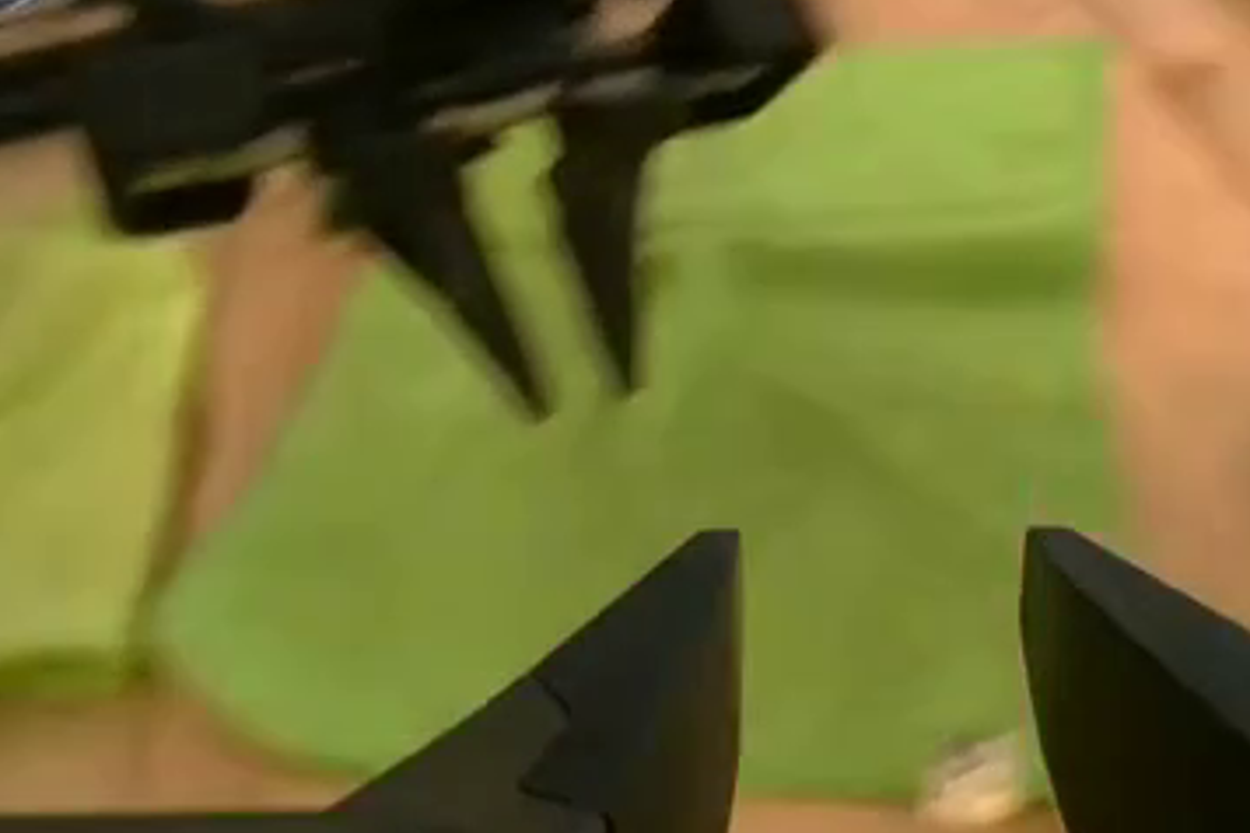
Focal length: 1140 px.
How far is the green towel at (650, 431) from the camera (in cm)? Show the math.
Actual size: about 25.8 cm
Endpoints: (280, 441), (1106, 419)
Size in the image = sqrt((1106 - 280)^2 + (441 - 419)^2) = 826 px
Distance = focal length * actual size / size in the image = 1140 * 25.8 / 826 = 35.6 cm
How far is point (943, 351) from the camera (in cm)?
36.0
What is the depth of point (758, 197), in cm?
41.5
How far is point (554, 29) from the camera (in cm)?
26.5
